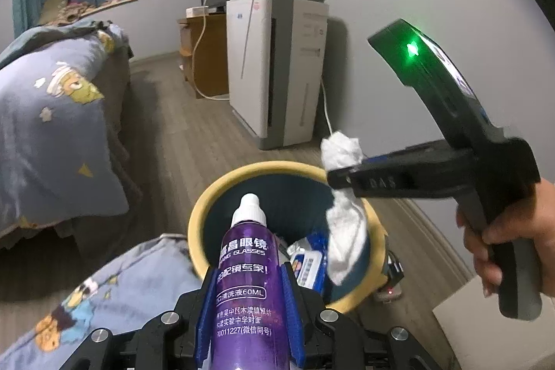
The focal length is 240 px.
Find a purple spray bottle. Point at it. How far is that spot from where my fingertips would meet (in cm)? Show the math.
Where the fingertips would meet: at (250, 275), depth ≈ 13.1 cm
Purple spray bottle: at (249, 337), depth ≈ 7.7 cm
Forward = object depth − fingertip depth = 7.7 − 13.1 = -5.4 cm
Right of the fingertips ≈ 0.0 cm
Down from the fingertips ≈ 1.0 cm
Distance = √(forward² + right² + down²) = √((-5.4)² + 0.0² + 1.0²) = 5.5 cm
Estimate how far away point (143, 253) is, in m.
0.299
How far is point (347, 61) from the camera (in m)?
0.638
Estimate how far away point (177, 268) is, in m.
0.285
